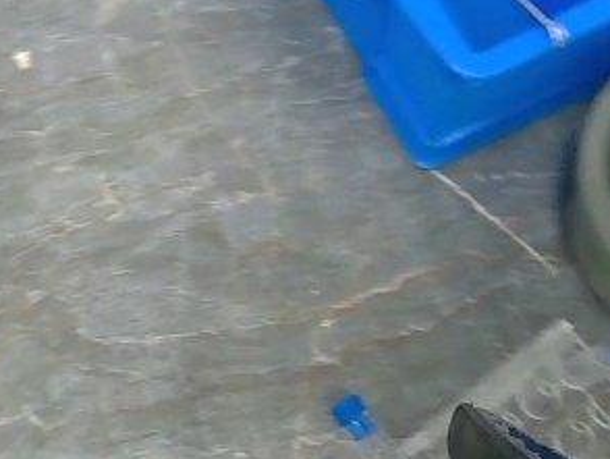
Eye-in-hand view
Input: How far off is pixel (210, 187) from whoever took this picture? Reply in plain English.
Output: I'd say 37.0 cm.
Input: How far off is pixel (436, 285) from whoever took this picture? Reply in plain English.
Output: I'd say 36.0 cm.
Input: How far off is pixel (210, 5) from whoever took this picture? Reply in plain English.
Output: I'd say 40.7 cm.
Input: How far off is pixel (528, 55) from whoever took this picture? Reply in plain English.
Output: I'd say 30.5 cm.
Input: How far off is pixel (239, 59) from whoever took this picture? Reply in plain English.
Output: I'd say 39.7 cm.
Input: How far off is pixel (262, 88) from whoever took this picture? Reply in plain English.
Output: I'd say 39.1 cm.
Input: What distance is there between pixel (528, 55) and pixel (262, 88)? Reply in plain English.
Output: Close to 13.1 cm.
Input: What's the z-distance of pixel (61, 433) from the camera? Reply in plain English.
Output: Approximately 32.3 cm.
